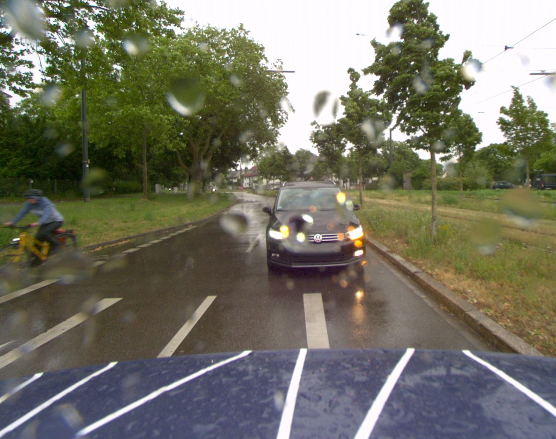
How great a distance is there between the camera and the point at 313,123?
20433mm

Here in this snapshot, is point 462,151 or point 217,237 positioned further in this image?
point 462,151

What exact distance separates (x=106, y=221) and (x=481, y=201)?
21282 millimetres

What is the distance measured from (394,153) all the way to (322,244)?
200 ft

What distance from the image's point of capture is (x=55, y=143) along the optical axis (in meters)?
24.4

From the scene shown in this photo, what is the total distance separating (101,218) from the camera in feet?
44.6

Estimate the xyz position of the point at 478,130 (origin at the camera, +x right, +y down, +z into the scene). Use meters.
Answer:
(14.50, -6.39, 21.17)

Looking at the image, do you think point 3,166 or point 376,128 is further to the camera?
point 3,166

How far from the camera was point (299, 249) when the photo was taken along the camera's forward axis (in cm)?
532

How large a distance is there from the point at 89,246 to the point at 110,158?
24750 millimetres

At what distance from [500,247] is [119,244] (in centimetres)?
1012

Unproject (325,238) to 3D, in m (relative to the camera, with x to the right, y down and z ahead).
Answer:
(0.80, 0.31, 5.17)

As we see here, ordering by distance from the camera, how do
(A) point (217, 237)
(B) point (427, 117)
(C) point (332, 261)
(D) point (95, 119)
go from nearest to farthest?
(C) point (332, 261)
(B) point (427, 117)
(A) point (217, 237)
(D) point (95, 119)

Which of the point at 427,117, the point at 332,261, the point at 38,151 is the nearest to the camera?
the point at 332,261

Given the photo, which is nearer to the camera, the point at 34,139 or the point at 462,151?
the point at 462,151

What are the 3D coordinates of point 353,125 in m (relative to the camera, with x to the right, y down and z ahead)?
(3.43, -4.21, 13.63)

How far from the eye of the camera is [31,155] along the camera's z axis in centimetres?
2299

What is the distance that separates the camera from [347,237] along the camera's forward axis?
5212 millimetres

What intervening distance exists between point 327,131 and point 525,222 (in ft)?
40.6

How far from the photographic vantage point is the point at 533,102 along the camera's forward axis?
1468cm

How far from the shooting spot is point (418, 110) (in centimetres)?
671

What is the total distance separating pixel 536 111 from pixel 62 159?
3167 cm

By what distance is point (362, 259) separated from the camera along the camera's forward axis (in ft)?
17.8
